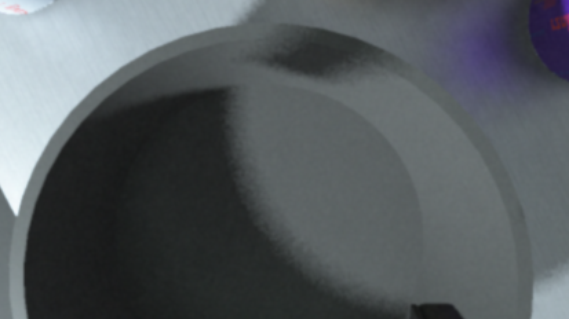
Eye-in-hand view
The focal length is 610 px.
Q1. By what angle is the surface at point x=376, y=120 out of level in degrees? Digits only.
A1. 79

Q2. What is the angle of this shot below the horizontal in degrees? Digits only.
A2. 85

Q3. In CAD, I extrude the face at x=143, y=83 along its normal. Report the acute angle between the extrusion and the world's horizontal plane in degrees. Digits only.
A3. 9

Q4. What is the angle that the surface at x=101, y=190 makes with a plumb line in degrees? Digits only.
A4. 10

